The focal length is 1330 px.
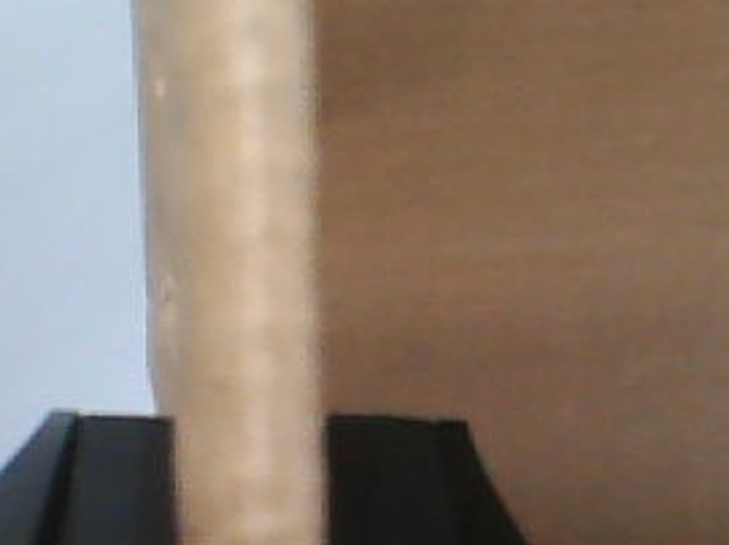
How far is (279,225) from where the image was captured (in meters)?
0.09

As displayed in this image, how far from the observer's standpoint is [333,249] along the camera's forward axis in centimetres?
32.2

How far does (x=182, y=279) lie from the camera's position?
0.10 m

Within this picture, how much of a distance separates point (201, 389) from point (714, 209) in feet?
0.82

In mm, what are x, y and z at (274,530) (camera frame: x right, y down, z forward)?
(-6, 18, 92)

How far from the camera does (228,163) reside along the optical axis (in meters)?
0.09

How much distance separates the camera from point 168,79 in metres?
0.09

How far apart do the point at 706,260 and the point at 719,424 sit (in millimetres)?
38

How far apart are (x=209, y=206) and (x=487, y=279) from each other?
22.3 centimetres

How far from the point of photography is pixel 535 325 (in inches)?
12.26

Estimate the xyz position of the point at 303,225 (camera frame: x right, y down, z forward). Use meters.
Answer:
(-0.004, -0.003, 0.095)

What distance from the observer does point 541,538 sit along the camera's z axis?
0.32 meters

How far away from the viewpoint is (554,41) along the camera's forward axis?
0.31m

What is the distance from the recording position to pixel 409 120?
314 millimetres

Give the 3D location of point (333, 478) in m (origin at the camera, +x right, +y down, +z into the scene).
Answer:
(-0.002, 0.016, 0.102)

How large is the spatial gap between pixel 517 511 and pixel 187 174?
0.24 m

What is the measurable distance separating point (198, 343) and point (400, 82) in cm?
22.7
